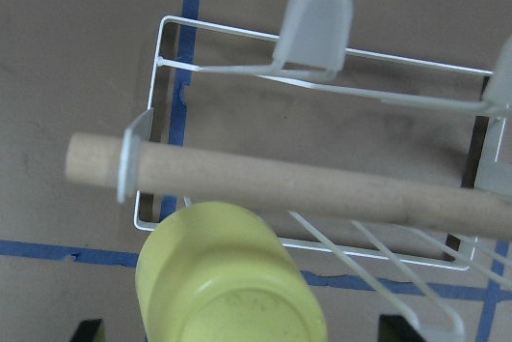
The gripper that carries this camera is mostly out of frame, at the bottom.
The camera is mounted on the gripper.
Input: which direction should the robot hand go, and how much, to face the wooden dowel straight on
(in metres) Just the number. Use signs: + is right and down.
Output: [+0.00, -0.06]
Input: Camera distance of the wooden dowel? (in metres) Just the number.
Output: 0.12
